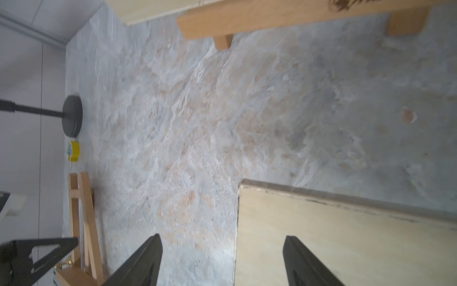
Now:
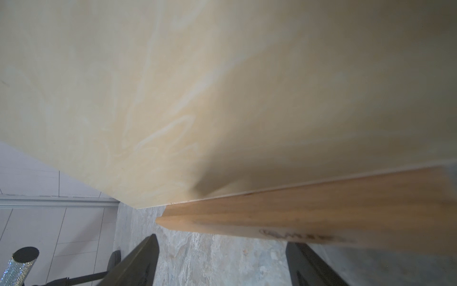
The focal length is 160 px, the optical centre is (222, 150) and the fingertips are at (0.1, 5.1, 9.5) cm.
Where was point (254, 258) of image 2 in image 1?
[264, 82]
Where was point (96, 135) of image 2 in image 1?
out of view
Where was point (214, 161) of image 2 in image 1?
out of view
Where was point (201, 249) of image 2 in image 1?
[205, 81]
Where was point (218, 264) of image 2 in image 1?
[223, 91]
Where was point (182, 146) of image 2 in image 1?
out of view
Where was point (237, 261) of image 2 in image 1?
[246, 86]
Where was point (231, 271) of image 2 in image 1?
[237, 94]
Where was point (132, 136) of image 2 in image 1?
out of view
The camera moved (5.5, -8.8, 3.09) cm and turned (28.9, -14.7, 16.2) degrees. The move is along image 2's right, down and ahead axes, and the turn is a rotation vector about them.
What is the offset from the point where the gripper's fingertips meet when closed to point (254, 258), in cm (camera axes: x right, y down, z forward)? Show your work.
Match in image 1: (264, 82)
Lens distortion: small, but non-square pixels can throw off triangulation
Estimated depth ~ 14.4 cm
Right of the camera ~ 2.9 cm
Down from the camera ~ 9.1 cm
Offset = (right, down, depth) - fingertips = (2.9, 9.1, 14.4) - (0.1, 5.1, 9.5) = (2.8, 4.0, 4.9) cm
Between the fingers? no
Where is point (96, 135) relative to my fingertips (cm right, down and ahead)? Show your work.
Match in image 1: out of view, so can't triangulate
Estimated depth ~ 9.1 cm
Right of the camera = (x - centre x) * depth / focal length = (96 - 222) * 9.1 / 160 = -7.2 cm
Down from the camera = (y - centre y) * depth / focal length = (135 - 150) * 9.1 / 160 = -0.9 cm
Offset = (right, down, depth) - fingertips = (-7.2, -0.9, 9.1) - (0.1, 5.1, 9.5) = (-7.3, -6.0, -0.4) cm
Between the fingers? no
